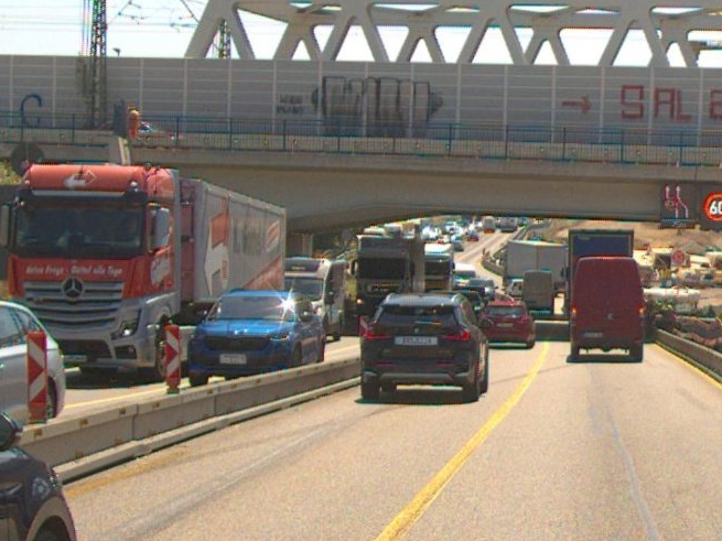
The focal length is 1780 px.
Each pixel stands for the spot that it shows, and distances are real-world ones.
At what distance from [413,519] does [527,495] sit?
74.4 inches

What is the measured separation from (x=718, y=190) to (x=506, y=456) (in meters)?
50.7

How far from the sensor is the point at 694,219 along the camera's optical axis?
2652 inches

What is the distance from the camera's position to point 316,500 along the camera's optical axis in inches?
550

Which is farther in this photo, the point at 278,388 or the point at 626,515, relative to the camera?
the point at 278,388

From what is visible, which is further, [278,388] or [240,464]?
[278,388]

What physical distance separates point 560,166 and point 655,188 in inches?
152

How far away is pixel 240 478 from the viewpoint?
1566 centimetres

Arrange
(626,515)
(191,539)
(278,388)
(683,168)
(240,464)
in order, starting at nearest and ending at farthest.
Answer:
(191,539), (626,515), (240,464), (278,388), (683,168)

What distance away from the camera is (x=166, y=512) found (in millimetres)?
13231

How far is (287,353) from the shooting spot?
103 feet

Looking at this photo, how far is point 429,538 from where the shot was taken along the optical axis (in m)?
11.7

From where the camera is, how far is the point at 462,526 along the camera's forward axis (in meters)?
12.5

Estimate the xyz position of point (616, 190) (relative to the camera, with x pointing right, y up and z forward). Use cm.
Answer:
(1003, 304, 6980)

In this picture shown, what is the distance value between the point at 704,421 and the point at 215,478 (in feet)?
31.6

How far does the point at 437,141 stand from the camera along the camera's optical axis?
7378 centimetres

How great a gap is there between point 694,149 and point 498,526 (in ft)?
194

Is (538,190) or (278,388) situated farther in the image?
(538,190)

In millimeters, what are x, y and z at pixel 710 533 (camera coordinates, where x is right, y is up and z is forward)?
(2338, -1697, 11799)

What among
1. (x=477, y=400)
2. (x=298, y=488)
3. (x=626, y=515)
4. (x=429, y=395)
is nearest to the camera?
(x=626, y=515)

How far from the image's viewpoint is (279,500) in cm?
1404

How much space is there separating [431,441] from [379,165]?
52061mm

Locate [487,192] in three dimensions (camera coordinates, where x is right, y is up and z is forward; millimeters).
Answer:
(5074, 2983, 71628)
